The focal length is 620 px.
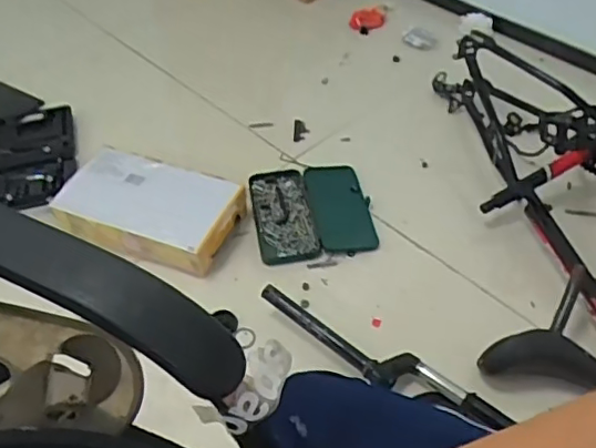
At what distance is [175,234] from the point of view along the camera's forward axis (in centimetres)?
123.8

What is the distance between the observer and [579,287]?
1.096m

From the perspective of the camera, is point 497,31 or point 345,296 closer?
point 345,296

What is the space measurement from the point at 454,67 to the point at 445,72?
0.136ft

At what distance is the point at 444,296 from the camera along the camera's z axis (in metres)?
1.172

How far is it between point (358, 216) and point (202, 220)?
0.328m

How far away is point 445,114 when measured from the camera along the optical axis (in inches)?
60.31

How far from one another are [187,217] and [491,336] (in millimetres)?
621

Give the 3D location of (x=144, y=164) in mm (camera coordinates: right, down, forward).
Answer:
(-320, -124, 1291)

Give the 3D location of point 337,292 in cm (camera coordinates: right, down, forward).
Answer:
(7.6, 13.1, 119.1)

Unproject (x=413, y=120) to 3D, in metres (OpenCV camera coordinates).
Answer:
(0.284, -0.254, 1.518)

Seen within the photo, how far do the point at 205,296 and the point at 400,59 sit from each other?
0.877 m

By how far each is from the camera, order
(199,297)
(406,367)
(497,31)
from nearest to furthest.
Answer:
(406,367), (199,297), (497,31)

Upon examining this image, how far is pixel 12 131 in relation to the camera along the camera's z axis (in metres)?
1.476

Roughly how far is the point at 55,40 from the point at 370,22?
874 mm

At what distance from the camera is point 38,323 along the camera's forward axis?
468 millimetres

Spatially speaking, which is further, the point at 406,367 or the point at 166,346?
the point at 406,367

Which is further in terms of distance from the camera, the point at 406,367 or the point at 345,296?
the point at 345,296

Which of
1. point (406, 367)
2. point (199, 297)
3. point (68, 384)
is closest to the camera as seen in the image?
point (68, 384)

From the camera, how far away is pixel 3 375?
44.2 cm

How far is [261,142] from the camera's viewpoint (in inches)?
57.89

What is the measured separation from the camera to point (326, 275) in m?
1.216

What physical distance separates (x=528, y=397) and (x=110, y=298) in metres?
0.854
